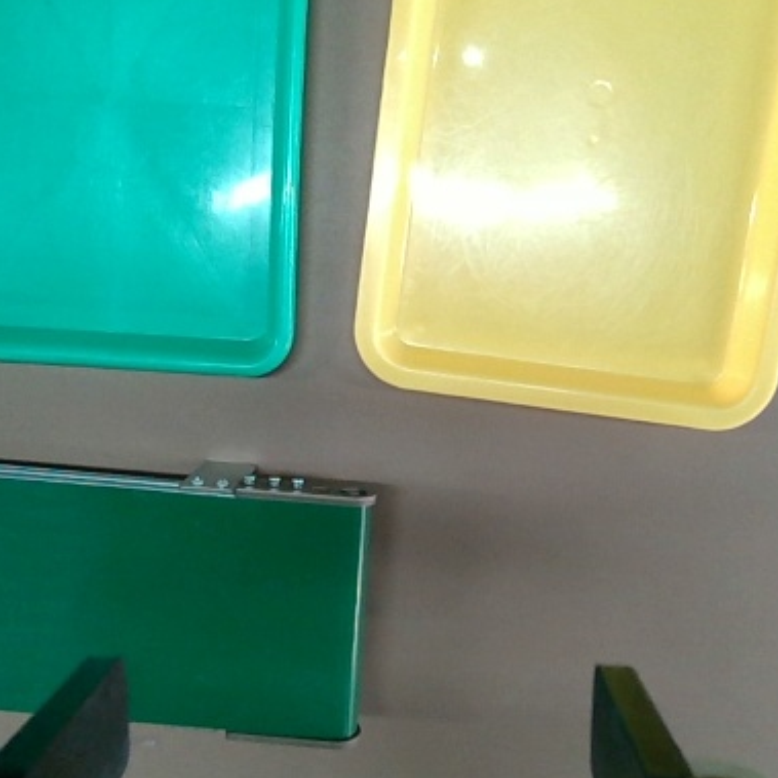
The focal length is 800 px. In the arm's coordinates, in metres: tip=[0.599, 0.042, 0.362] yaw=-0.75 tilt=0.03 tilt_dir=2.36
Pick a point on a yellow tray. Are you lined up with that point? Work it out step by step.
Yellow tray: at (612, 81)
Going straight down, the gripper lands at: (416, 418)
Gap right in the picture ≈ 0.124 m
Gap up in the picture ≈ 0.211 m
Picture right, in the arm's axes = (cos(yaw), sin(yaw)) = (cos(-0.75), sin(-0.75)) = (0.732, -0.682)
Picture up, in the arm's axes = (-sin(yaw), cos(yaw)) = (0.682, 0.732)
Move = gap right × picture right + gap up × picture up = 0.124 × (0.732, -0.682) + 0.211 × (0.682, 0.732) = (0.235, 0.070) m
Goal = tip + move = (0.599, 0.042) + (0.235, 0.070) = (0.834, 0.112) m
Length of the move = √(0.235² + 0.070²) = 0.245 m
Lined up (within 0.02 m)? 0.245 ≥ 0.02, so no
